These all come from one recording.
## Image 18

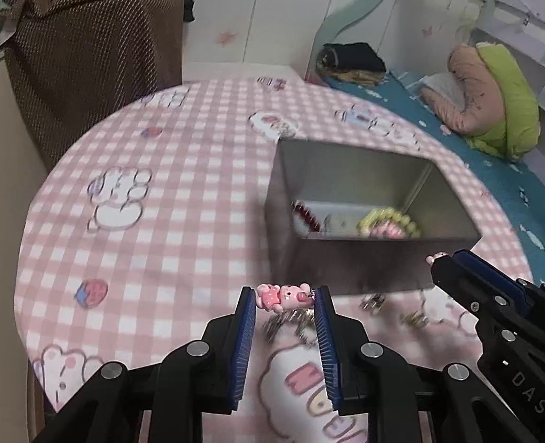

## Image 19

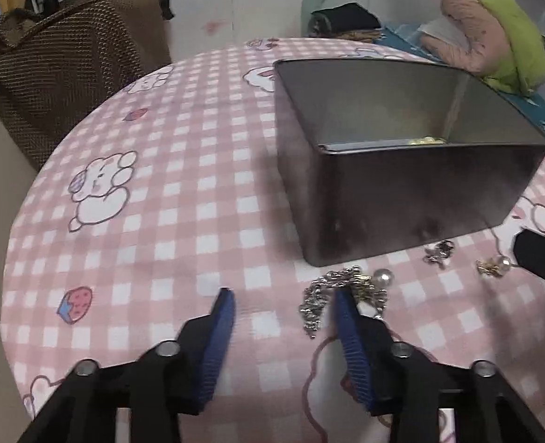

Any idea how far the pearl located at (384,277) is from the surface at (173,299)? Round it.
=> Taking depth into account, the pearl located at (384,277) and the surface at (173,299) are 4 in apart.
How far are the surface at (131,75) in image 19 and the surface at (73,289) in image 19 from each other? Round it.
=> The distance of the surface at (131,75) in image 19 from the surface at (73,289) in image 19 is about 28 in.
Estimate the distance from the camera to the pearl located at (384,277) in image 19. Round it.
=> The distance from the camera to the pearl located at (384,277) in image 19 is 5 in.
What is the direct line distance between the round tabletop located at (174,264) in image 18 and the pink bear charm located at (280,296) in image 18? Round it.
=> The pink bear charm located at (280,296) in image 18 lies at a distance from the round tabletop located at (174,264) in image 18 of about 4 in.
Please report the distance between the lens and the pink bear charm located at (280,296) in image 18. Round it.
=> The pink bear charm located at (280,296) in image 18 appears at a camera distance of 5 in.
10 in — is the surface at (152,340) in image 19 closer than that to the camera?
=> yes
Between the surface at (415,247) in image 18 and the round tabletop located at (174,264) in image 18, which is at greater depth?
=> Between the surface at (415,247) in image 18 and the round tabletop located at (174,264) in image 18, the object deeper in the scene is the round tabletop located at (174,264) in image 18.
